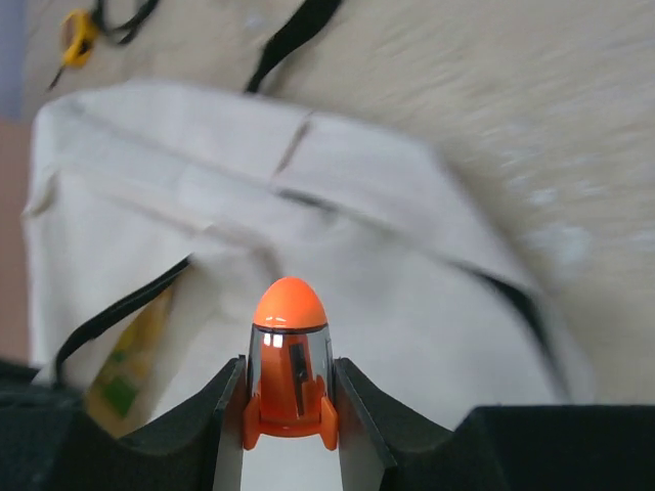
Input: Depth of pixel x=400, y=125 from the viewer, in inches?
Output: It's 10.8 inches away.
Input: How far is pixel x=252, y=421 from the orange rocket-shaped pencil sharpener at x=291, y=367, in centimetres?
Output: It comes to 1.8 centimetres.
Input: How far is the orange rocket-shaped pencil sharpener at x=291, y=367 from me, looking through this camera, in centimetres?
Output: That's 11.7 centimetres.
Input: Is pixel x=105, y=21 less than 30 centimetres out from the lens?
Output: no
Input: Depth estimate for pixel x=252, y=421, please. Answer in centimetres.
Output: Its depth is about 11.7 centimetres.
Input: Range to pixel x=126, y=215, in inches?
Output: I'd say 10.7 inches.
